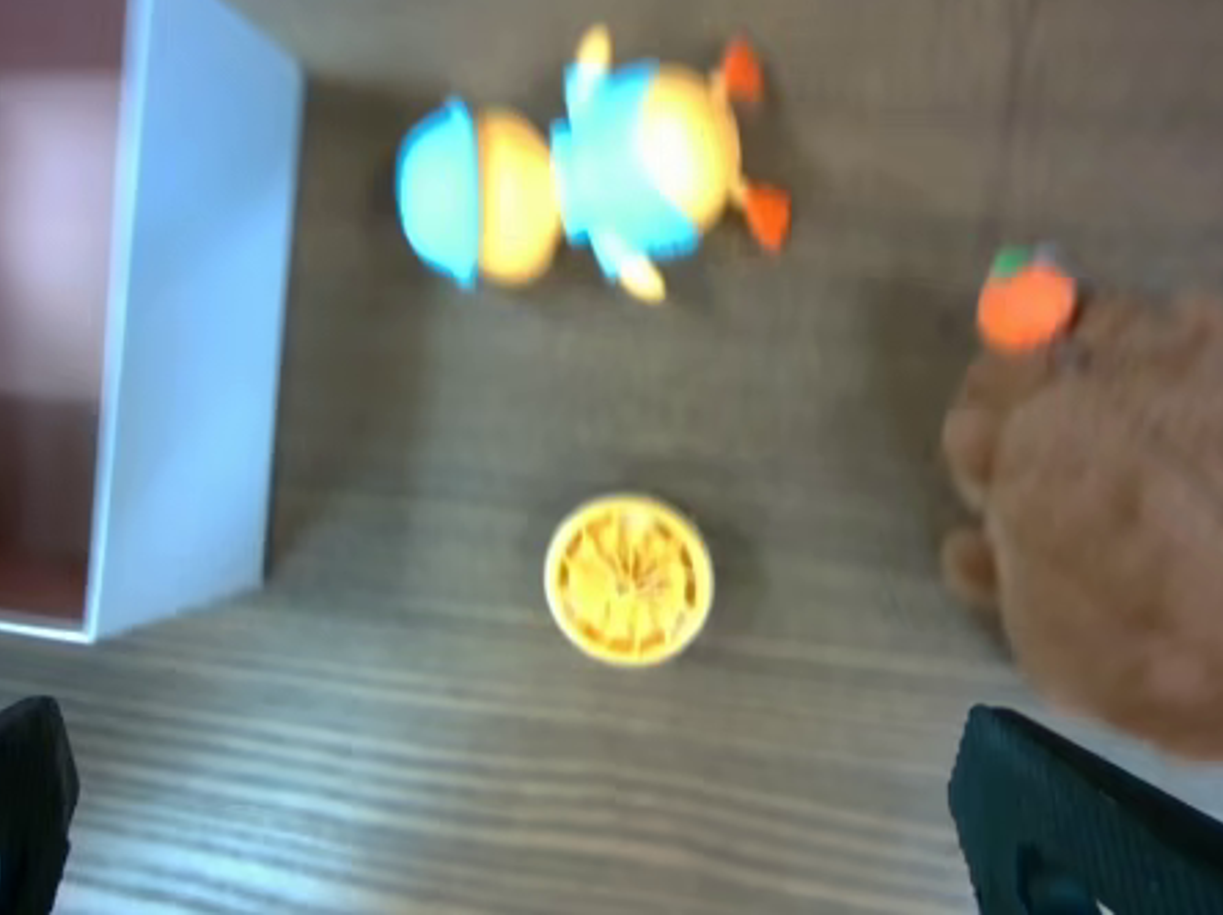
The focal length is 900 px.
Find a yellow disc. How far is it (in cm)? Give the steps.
Position in the image: (627, 559)
Opposite edges: (629, 495), (629, 666)
Size in pixels = 666 - 495 = 171 px
Actual size ≈ 5.2 cm
Distance from the camera = focal length · actual size / size in pixels = 900 · 5.2 / 171 = 27.4 cm
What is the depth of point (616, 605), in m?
0.27
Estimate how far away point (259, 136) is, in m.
0.30
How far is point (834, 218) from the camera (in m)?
0.28
